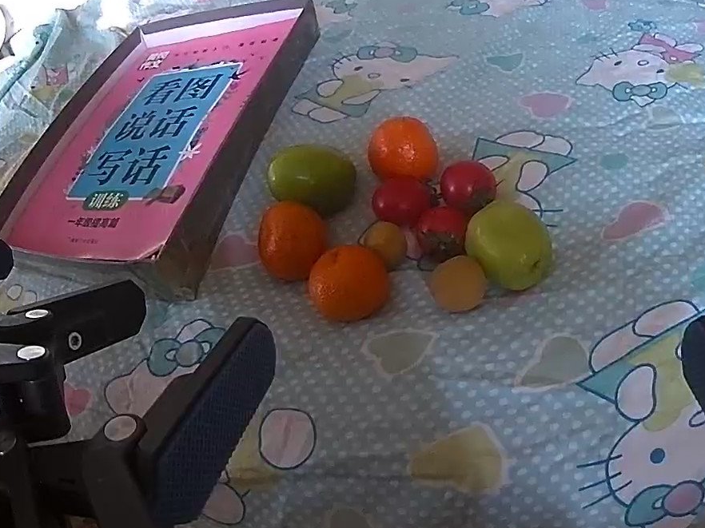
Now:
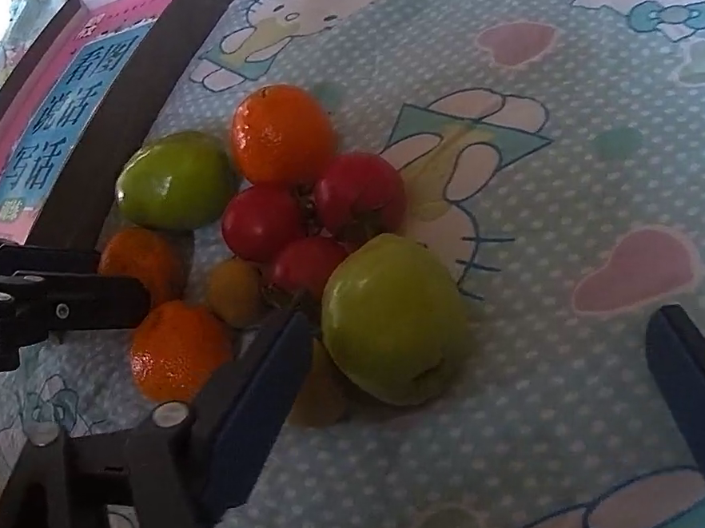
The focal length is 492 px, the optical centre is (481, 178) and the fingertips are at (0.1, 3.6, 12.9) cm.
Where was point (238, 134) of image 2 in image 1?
[379, 146]
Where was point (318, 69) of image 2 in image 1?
[409, 113]
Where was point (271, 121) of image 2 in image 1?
[407, 139]
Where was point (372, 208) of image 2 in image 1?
[484, 190]
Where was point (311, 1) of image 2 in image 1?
[386, 66]
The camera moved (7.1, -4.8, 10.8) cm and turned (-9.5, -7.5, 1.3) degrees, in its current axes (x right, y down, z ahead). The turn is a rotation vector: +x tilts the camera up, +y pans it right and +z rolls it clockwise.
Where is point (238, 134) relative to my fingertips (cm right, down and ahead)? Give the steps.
In image 1: (379, 146)
Lens distortion: too large to triangulate
Depth by eye ≈ 17.2 cm
Right of the camera ≈ -9.3 cm
Down from the camera ≈ -1.7 cm
From the fingertips = (right, down, depth) − fingertips = (-9.3, -1.7, 17.2) − (0.1, 3.6, 12.9) = (-9.4, -5.3, 4.3) cm
Between the fingers? no
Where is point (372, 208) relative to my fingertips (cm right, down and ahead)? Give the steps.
In image 1: (484, 190)
Lens distortion: small
With the camera's turn undone = (484, 190) rotated by (9.5, 7.5, -1.3) degrees = (549, 107)
Disparity in x = 549 − 372 = 177 px
Pixels from centre = 549 − 481 = 68 px
Depth = (focal length × move right − pixels from centre × move ahead) / disparity = (492 × 7.1 − 68 × 10.8) / 177 = (3493.2 − 734.4) / 177 = 2758.8 / 177 = 15.6 cm
Right of the camera = (x − centre x) × depth / focal length = (372 − 481) × 15.6 / 492 = -3.5 cm
Down from the camera = (y − centre y) × depth / focal length = (208 − 178) × 15.6 / 492 = 1.0 cm
From the fingertips = (right, down, depth) − fingertips = (-3.5, 1.0, 15.6) − (0.1, 3.6, 12.9) = (-3.6, -2.6, 2.7) cm
Between the fingers? no
